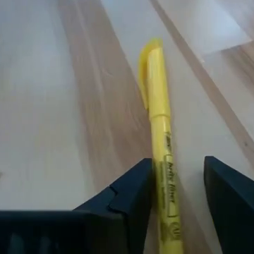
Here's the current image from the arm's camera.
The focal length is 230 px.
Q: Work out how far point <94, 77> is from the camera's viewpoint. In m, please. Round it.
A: 0.13 m.
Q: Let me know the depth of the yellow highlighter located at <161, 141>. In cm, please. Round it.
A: 10 cm.
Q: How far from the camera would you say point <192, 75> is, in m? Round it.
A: 0.12 m.
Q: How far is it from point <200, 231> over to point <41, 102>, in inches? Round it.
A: 4 in.
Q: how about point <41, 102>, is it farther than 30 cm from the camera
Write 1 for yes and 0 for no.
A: 0
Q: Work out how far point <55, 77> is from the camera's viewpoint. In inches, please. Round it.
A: 5 in.
